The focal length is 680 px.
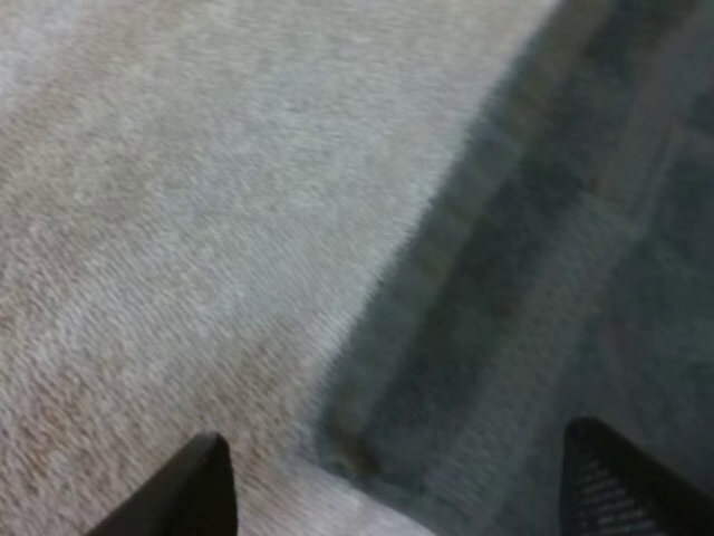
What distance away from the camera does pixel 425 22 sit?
22.7cm

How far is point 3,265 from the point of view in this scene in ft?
0.533

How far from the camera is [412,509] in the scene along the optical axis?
0.578 feet
